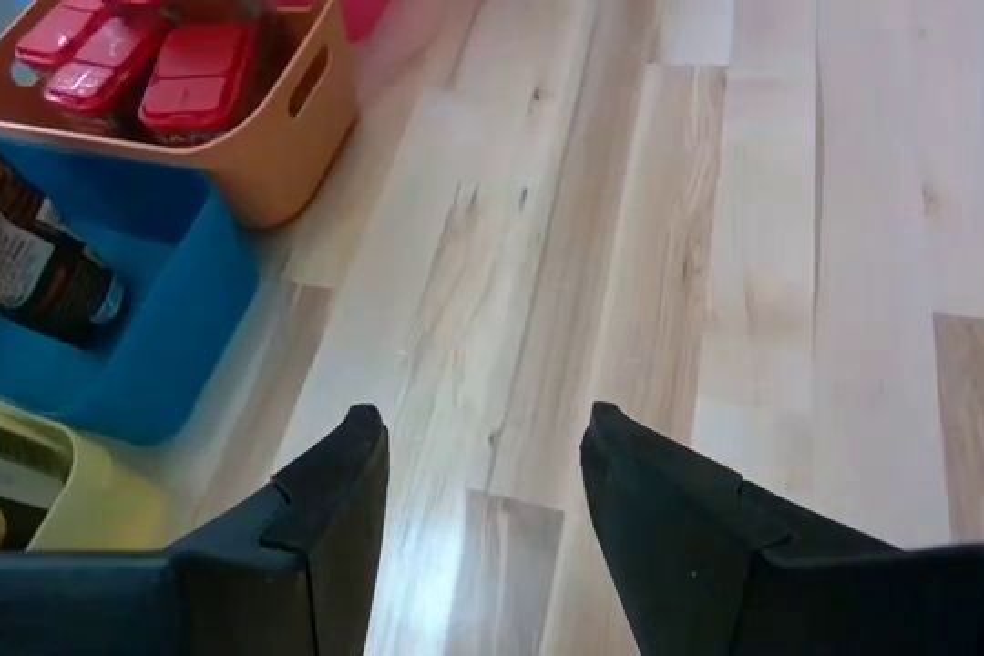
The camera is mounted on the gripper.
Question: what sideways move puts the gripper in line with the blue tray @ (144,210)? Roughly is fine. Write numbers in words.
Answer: Left seventeen centimetres.

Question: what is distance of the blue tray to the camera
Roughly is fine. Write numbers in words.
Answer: Thirty-three centimetres.

